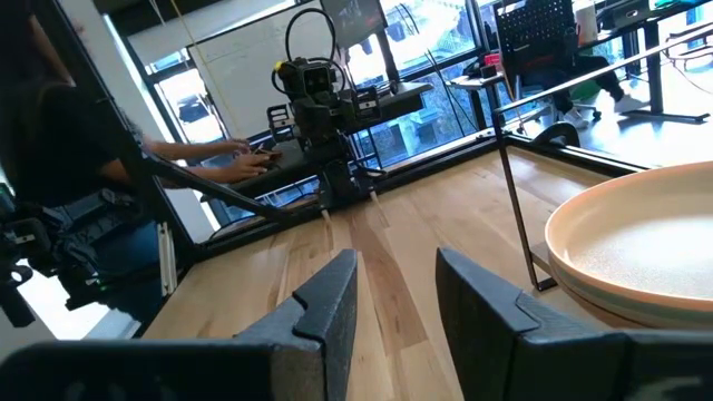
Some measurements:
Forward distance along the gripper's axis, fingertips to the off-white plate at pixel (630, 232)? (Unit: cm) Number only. 16.3
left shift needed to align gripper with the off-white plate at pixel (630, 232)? no
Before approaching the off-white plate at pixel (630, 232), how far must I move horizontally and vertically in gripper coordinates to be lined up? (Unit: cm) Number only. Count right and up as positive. (20.2, -6.8)
